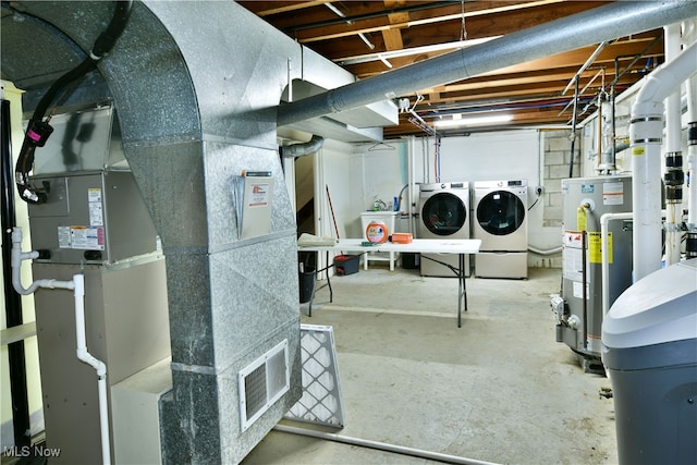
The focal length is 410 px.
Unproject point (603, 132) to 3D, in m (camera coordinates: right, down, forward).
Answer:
(2.13, -0.84, 3.44)

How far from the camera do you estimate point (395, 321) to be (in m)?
4.09

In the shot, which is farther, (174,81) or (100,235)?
(100,235)

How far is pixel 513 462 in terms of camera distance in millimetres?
1967

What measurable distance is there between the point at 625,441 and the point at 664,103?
1.66 metres

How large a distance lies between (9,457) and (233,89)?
2.16m

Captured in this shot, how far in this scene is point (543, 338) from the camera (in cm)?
353

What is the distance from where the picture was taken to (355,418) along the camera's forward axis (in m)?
2.39

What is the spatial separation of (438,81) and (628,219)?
166 cm

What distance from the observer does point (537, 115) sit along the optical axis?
530 centimetres

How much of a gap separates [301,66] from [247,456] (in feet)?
6.61

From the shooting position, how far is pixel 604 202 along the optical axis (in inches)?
106

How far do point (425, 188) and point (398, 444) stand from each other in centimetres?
446

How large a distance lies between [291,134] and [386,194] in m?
2.29

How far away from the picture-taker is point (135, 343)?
1728 millimetres

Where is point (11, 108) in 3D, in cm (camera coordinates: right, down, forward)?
(-177, -65, 216)

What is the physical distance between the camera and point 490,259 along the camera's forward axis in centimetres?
587

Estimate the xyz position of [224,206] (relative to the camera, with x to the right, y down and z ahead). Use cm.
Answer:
(-44, -9, 148)

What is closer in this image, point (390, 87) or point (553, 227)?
point (390, 87)

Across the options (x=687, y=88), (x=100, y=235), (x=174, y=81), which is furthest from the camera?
(x=687, y=88)

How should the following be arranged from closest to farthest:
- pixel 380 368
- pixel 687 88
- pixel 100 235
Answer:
1. pixel 100 235
2. pixel 687 88
3. pixel 380 368

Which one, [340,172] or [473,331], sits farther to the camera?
[340,172]

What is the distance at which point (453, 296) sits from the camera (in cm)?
499
